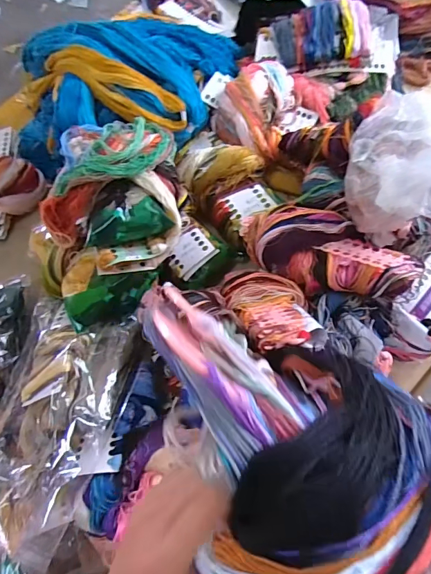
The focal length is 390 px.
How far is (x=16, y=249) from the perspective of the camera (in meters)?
0.932

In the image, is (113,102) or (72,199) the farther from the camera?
(113,102)

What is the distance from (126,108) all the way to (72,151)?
162 mm

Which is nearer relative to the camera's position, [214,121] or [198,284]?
[198,284]

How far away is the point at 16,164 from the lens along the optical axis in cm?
88.5

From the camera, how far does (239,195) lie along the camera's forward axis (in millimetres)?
755

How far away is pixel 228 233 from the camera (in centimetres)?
75.3

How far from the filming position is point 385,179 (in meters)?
0.494

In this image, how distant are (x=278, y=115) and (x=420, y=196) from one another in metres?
0.424

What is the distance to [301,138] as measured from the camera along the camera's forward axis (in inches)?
29.44

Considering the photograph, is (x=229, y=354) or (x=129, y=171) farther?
(x=129, y=171)

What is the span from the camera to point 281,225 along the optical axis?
0.621m

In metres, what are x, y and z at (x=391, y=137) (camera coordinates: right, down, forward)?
(0.219, -0.186, 0.490)

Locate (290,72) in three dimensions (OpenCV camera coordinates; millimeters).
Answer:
(165, -467, 871)

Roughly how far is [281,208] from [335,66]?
424 millimetres

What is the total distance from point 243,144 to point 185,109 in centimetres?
12.6

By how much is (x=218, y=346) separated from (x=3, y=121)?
118.0cm

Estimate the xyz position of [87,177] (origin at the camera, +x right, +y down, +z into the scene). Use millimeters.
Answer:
(-199, -171, 632)

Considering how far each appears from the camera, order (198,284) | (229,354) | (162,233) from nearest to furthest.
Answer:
(229,354) < (162,233) < (198,284)

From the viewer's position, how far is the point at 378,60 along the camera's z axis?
2.828 ft

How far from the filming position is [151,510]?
20.0cm

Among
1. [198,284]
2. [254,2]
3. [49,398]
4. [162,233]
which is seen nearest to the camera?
[49,398]

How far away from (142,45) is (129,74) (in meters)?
0.096
